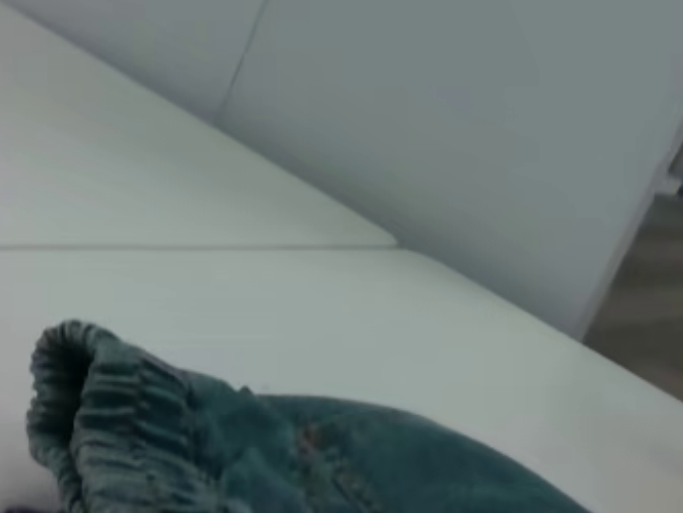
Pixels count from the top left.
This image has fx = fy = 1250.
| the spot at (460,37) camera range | 982 mm |
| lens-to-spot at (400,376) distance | 686 mm |
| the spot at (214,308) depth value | 662 mm |
